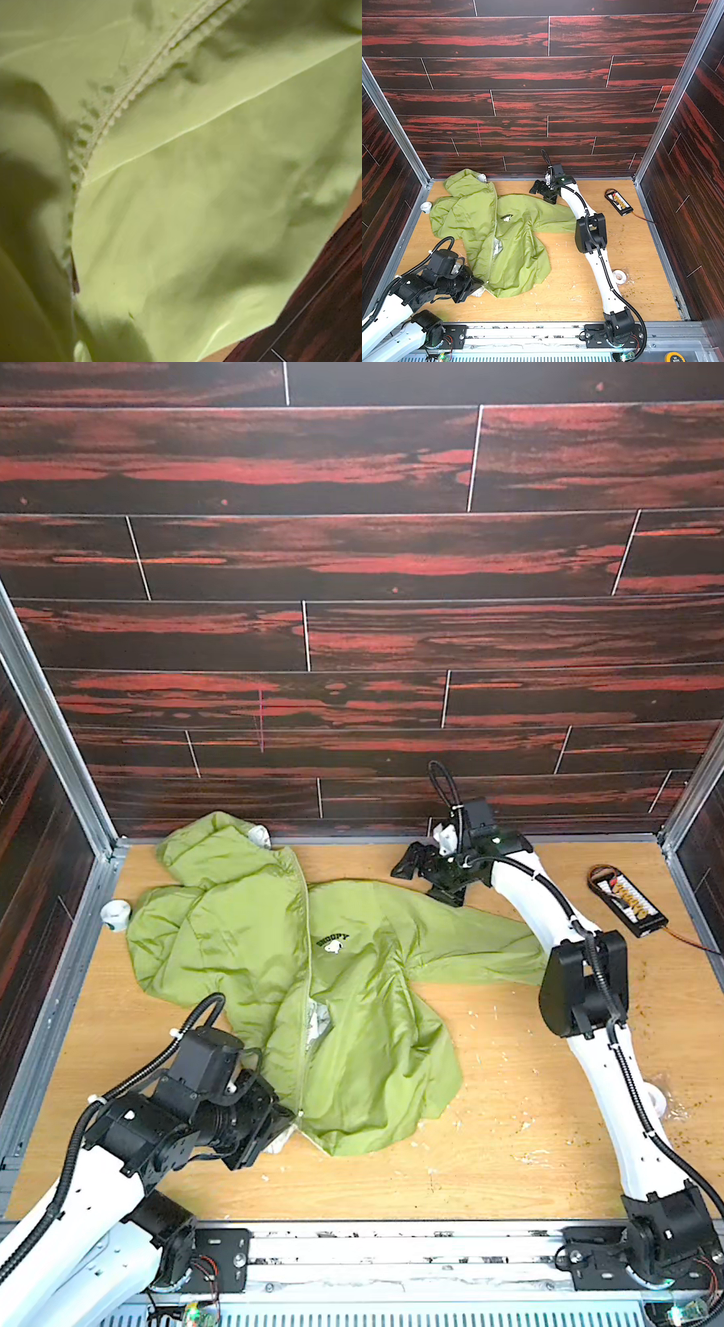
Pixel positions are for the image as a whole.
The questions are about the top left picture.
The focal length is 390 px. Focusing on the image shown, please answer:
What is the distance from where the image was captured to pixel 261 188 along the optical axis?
0.270 meters

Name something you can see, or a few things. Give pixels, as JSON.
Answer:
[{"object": "jacket", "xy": [191, 137]}]

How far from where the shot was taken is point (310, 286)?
82.0cm

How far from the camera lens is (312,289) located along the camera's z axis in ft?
2.676

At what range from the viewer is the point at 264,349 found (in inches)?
31.22

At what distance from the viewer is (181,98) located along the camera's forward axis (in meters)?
0.155

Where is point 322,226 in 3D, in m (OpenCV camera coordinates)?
(0.093, 0.030, 0.317)

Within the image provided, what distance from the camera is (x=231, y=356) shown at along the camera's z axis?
2.622ft

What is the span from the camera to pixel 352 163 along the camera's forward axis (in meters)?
0.307

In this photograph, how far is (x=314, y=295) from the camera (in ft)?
2.663
